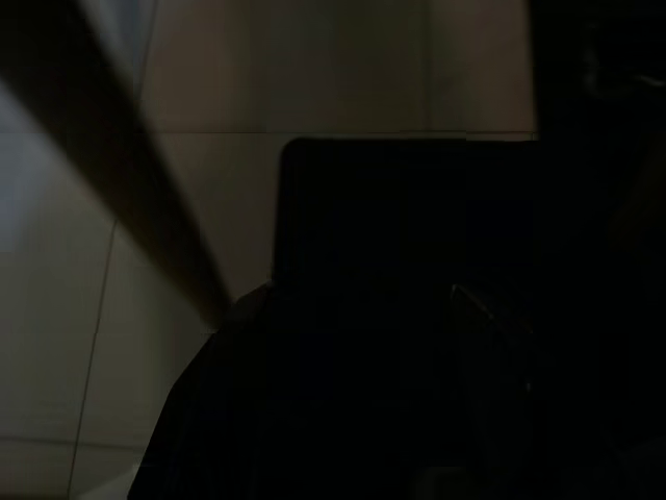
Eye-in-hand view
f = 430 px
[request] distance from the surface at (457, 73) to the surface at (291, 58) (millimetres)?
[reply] 336 millimetres.
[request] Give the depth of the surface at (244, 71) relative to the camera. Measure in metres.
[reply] 0.880 metres.
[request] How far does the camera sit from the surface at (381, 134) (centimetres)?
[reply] 81.0 centimetres.
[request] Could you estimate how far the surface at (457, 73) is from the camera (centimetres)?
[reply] 82.8 centimetres.
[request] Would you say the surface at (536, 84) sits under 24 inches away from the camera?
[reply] No.
